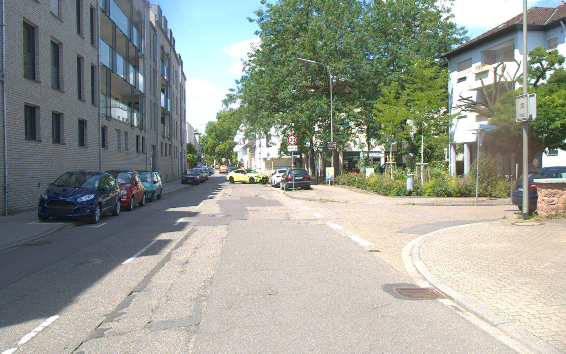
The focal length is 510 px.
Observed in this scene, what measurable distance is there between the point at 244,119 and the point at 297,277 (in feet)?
136

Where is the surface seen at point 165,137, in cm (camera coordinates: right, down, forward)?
(-1155, -369, 5001)

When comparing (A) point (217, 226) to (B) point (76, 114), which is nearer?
(A) point (217, 226)

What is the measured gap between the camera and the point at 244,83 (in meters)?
44.2

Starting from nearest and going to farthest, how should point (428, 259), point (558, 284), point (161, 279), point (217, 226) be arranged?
point (558, 284)
point (161, 279)
point (428, 259)
point (217, 226)

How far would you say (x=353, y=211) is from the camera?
1818 centimetres

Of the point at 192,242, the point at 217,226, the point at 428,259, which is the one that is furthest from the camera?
the point at 217,226

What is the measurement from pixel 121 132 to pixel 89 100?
6777 mm

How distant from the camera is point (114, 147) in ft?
100

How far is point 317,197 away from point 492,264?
1648 cm

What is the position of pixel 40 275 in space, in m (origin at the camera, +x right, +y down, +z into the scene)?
(-3.71, 1.43, 7.83)

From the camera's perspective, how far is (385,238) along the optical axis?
435 inches

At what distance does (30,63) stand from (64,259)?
12.8m

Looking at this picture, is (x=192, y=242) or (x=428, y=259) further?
(x=192, y=242)

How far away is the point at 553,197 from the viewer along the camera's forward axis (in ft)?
45.3

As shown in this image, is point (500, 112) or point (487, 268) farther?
point (500, 112)

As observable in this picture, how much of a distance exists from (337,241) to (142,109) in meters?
32.9

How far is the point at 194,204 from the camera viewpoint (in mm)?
22411

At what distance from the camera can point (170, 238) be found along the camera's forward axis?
11.6m

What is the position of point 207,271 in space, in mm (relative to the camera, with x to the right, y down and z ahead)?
(-1118, 1332, 7614)

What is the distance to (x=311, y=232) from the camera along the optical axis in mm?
12211

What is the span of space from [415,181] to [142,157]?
2270 cm

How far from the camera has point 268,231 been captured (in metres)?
12.7
